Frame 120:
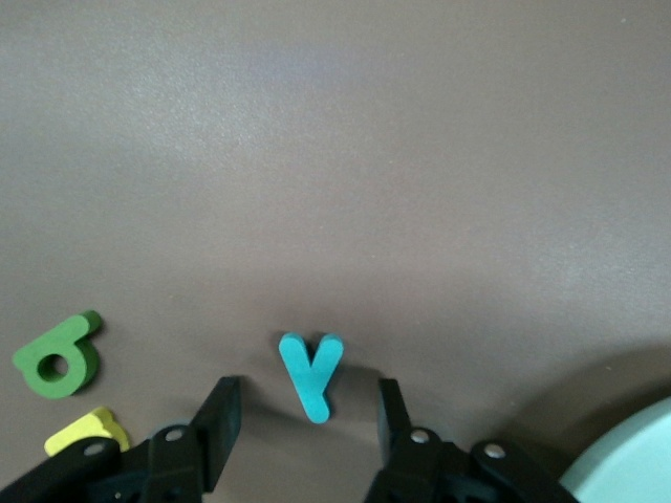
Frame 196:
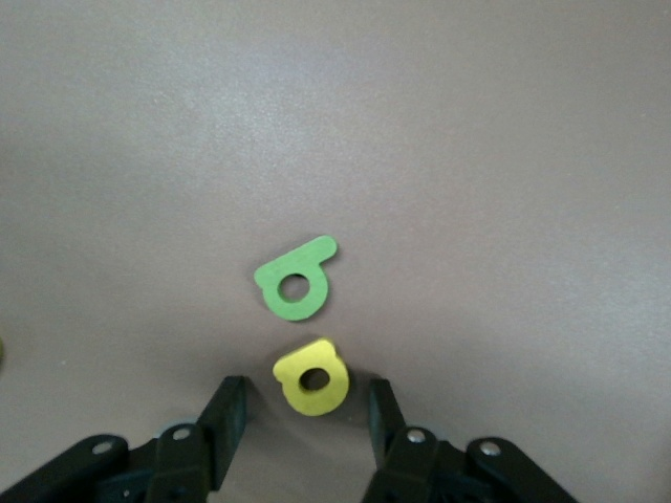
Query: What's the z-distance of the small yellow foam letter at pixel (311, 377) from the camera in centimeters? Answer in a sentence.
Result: The depth is 15.6cm.
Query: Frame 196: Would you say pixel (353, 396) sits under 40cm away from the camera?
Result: yes
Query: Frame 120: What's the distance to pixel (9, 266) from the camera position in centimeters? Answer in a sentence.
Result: It's about 15.4cm away.
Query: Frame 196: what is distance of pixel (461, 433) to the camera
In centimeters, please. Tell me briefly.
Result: Roughly 15.6cm.
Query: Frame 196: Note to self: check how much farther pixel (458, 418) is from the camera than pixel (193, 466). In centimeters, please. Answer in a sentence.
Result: My estimate is 5.7cm.
